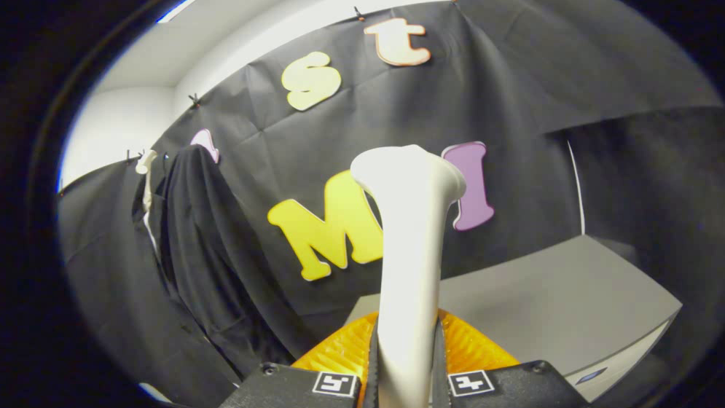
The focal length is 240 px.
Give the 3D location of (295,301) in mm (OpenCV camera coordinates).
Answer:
(-263, 398, 771)

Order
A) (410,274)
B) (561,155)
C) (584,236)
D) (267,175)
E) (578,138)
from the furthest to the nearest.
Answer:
(267,175), (561,155), (578,138), (584,236), (410,274)

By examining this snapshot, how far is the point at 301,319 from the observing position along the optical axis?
357mm

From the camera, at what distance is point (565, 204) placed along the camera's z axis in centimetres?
51.5

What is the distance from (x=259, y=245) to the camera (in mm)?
388

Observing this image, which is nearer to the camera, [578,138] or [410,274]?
[410,274]

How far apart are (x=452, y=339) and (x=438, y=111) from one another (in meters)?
0.650

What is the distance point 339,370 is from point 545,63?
2.231 feet

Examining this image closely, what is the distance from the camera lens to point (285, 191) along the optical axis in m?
0.720

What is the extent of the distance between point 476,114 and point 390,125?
9.95 inches

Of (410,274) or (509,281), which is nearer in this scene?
(410,274)

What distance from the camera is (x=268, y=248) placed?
0.760 meters

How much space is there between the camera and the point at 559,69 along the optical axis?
0.288 metres

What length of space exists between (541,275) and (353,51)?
871 millimetres

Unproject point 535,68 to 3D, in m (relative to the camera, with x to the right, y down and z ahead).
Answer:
(0.402, -0.414, 0.368)

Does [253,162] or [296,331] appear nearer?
[296,331]

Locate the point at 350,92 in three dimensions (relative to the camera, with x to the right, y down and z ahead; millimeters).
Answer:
(-53, -392, 650)

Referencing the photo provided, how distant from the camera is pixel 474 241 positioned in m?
0.632

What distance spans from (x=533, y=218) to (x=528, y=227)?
0.037 metres

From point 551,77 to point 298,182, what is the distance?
77.9 centimetres

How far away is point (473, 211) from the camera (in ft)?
2.050

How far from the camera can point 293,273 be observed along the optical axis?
752 millimetres

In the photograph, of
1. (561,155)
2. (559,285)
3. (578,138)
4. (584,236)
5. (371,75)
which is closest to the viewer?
(559,285)
